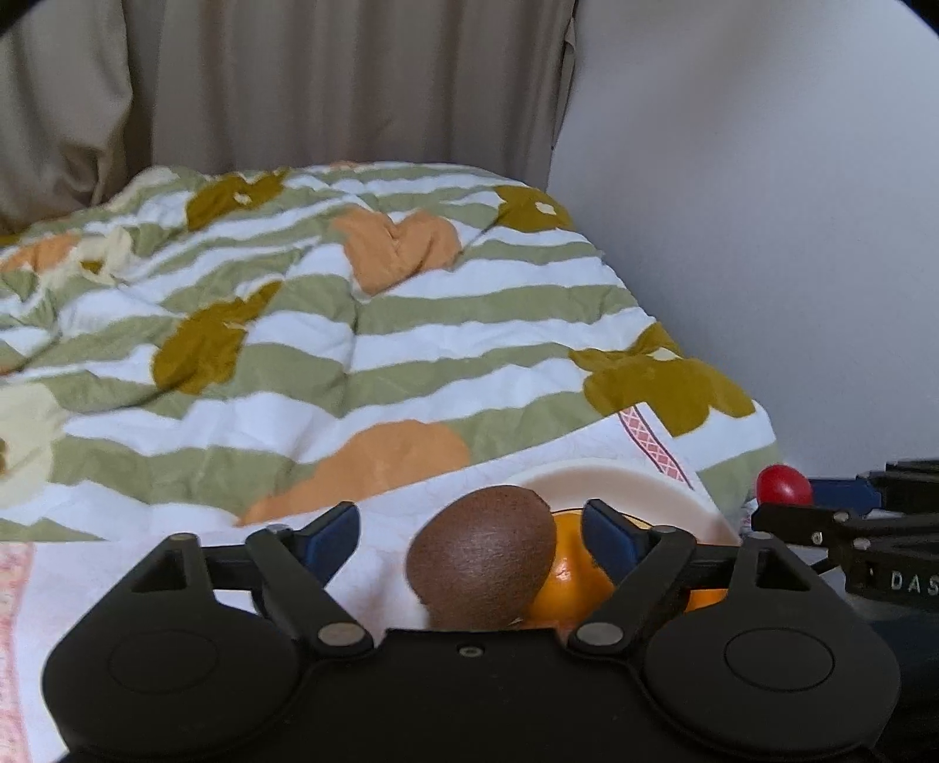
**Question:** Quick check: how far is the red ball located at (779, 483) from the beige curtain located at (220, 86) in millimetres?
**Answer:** 1276 mm

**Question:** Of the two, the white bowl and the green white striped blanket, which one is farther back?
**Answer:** The green white striped blanket

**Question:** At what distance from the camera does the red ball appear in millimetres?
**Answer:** 165 mm

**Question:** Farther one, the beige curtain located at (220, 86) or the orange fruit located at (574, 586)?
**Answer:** The beige curtain

